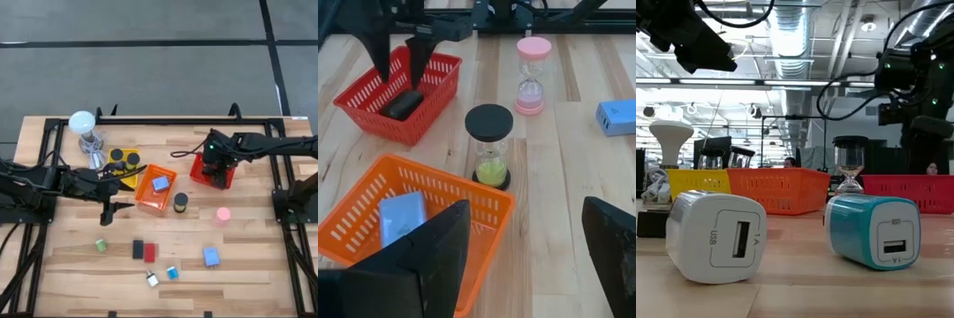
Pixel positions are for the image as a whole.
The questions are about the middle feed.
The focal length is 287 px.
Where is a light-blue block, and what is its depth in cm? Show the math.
Position in the image: (402, 215)
Edge pixels: (379, 223), (425, 214)
Apparent span = sqrt((425 - 379)^2 + (223 - 214)^2) = 47 px
True span: about 4.4 cm
Depth = focal length * true span / apparent span = 287 * 4.4 / 47 = 26.9 cm
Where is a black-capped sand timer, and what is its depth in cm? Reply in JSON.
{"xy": [488, 145], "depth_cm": 29.0}
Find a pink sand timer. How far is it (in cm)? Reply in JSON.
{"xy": [531, 75], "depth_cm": 38.8}
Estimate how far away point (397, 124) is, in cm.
34.0
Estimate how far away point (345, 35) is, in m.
0.591
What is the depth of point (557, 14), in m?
0.593
